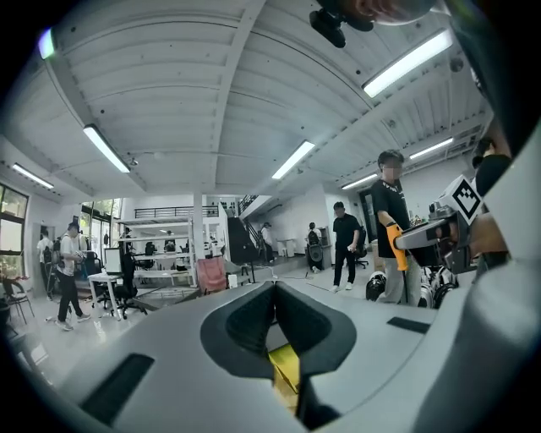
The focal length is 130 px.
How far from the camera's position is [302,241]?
16.072ft

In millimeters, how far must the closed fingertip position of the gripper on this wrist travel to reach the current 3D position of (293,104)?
2099

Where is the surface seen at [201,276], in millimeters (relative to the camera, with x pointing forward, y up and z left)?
(2594, -1365, 1646)

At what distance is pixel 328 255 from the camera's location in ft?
12.86

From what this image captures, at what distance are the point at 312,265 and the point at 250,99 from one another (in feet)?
13.83

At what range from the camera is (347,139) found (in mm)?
2026

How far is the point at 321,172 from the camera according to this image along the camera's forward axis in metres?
3.52

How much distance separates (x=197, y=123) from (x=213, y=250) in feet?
21.07

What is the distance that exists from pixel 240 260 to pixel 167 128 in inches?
181.16

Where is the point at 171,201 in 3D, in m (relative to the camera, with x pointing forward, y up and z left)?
(7.073, 1.028, 6.642)

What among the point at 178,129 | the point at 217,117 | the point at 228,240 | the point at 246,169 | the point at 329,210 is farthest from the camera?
the point at 228,240

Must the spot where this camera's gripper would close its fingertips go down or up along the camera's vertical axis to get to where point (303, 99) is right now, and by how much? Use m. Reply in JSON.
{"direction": "up", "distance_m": 1.644}

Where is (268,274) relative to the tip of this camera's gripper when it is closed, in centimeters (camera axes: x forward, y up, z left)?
(358.2, -168.3, 13.8)

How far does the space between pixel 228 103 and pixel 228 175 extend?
1.99 metres

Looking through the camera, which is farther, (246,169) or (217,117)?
(246,169)

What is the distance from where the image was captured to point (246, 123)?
168.4 cm

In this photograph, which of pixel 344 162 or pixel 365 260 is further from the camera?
pixel 365 260

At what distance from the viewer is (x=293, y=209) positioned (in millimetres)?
5182

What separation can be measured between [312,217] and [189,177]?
403.2 centimetres

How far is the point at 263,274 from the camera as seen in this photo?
11.901 ft

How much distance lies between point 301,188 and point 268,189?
128.4cm

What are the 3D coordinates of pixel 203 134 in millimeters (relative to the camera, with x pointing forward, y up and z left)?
(1703, 1347, 1118)

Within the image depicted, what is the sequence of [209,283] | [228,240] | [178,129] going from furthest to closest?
[228,240]
[209,283]
[178,129]

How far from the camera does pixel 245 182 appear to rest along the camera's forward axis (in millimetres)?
3696

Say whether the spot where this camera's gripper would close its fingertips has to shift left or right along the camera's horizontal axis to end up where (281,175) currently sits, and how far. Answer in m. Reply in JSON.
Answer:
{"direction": "right", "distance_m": 0.172}

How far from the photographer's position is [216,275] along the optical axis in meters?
2.79
